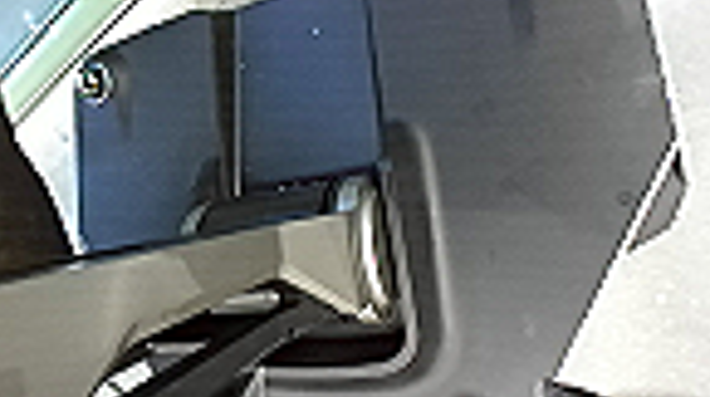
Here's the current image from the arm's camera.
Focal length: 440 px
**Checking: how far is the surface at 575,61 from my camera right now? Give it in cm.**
approx. 37.1 centimeters

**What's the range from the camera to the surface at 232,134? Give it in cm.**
approx. 50.5 centimeters

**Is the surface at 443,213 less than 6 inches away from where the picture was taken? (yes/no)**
no

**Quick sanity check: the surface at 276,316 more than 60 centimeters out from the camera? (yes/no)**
no

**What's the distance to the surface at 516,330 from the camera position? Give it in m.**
approx. 0.364 meters

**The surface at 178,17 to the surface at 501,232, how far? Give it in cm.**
approx. 44.0 centimeters

